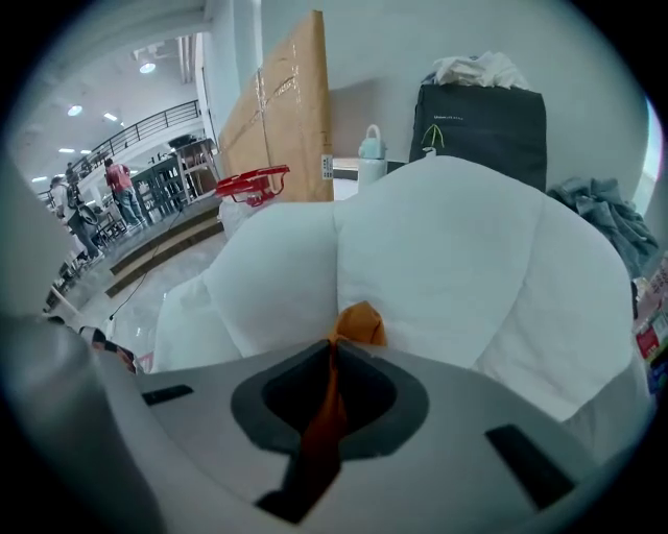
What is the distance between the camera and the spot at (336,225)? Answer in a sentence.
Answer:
In this image, the depth of the spot at (336,225) is roughly 20.3cm.
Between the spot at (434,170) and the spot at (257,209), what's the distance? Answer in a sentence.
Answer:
distance from the spot at (434,170) to the spot at (257,209) is roughly 34.5cm
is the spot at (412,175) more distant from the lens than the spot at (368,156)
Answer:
No.
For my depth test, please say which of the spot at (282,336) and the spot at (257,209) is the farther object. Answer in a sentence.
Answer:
Of the pair the spot at (282,336) and the spot at (257,209), the one farther out is the spot at (257,209).
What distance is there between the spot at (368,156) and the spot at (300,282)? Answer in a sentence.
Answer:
From the spot at (368,156) to the spot at (300,282) it is 37.6cm.
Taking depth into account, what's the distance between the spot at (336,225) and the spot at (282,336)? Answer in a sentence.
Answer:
The real-world distance between the spot at (336,225) and the spot at (282,336) is approximately 16.4cm.
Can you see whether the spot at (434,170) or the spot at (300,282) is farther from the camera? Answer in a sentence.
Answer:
For the spot at (434,170) versus the spot at (300,282), the deeper object is the spot at (300,282).
